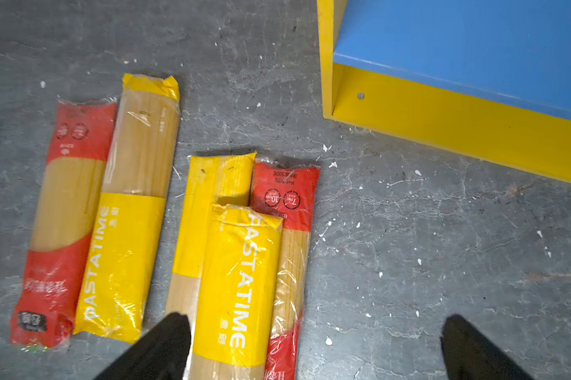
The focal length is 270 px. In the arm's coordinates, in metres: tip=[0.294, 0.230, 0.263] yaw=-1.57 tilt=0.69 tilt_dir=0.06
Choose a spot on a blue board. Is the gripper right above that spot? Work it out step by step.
Blue board: at (565, 25)
Going straight down, the gripper lands at: (324, 261)
Gap right in the image ≈ 0.207 m
Gap up in the image ≈ 0.189 m
Image right, in the arm's axes = (cos(yaw), sin(yaw)) = (cos(-1.57), sin(-1.57)) = (0.001, -1.000)
Image up, in the arm's axes = (-sin(yaw), cos(yaw)) = (1.000, 0.001)
Move = gap right × image right + gap up × image up = 0.207 × (0.001, -1.000) + 0.189 × (1.000, 0.001) = (0.189, -0.207) m
Goal = tip + move = (0.294, 0.230) + (0.189, -0.207) = (0.483, 0.023) m
Length of the move = √(0.189² + (-0.207)²) = 0.280 m
Lined up (within 0.02 m)? 0.280 ≥ 0.02, so no
